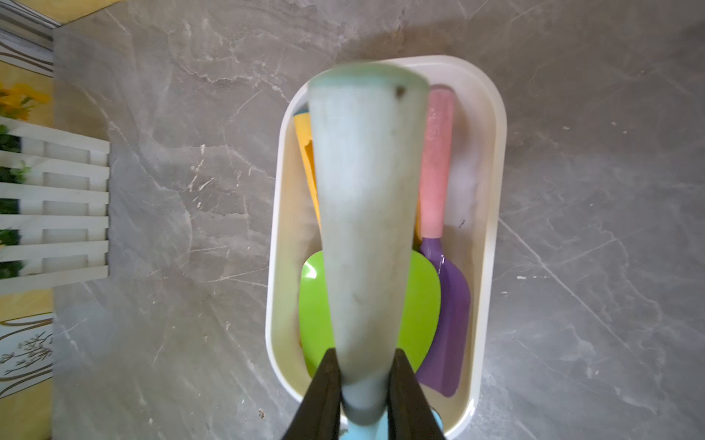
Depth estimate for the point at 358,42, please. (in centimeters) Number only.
25.1
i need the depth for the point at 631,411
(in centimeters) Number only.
17.9
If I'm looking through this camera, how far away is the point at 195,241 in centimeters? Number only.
32.9
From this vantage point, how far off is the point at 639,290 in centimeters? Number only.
17.8
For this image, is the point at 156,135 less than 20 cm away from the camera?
No
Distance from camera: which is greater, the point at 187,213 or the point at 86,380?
point at 86,380
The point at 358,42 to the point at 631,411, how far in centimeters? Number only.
36.5
